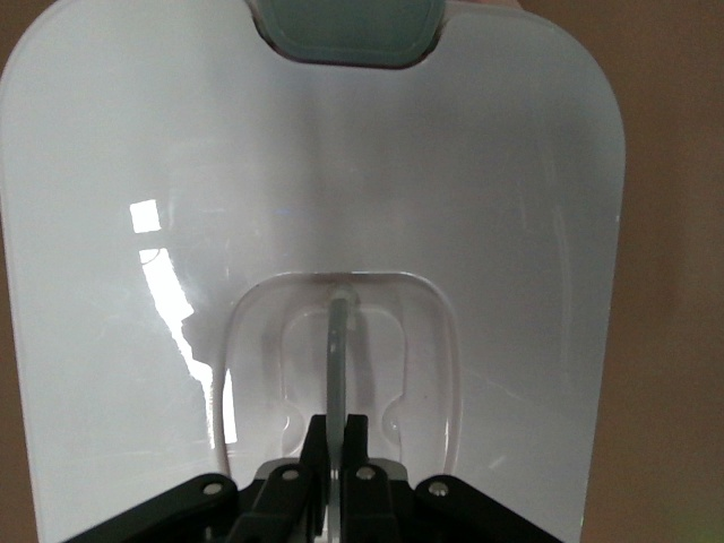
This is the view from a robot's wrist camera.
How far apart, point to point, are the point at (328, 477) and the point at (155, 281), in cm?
11.2 centimetres.
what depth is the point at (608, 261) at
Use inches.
8.7 inches.
